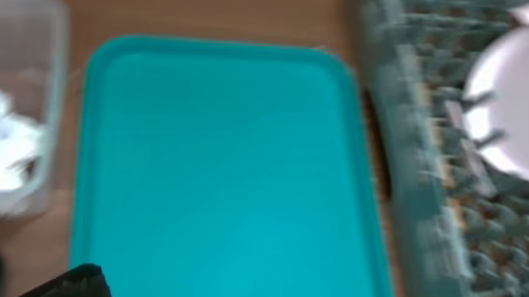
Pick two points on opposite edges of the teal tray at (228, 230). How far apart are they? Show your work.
Actual size ≈ 30.4 cm
Opposite edges: (75, 208), (376, 208)
Size in the image = 376 − 75 = 301 px
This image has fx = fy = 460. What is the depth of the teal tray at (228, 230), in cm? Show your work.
Distance from the camera = focal length × actual size / size in the image = 460 × 30.4 / 301 = 46.5 cm
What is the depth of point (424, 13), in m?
0.668
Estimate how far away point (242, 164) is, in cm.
49.8
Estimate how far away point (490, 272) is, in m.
0.523
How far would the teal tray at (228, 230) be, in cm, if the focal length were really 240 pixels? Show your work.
Distance from the camera = focal length × actual size / size in the image = 240 × 30.4 / 301 = 24.2 cm
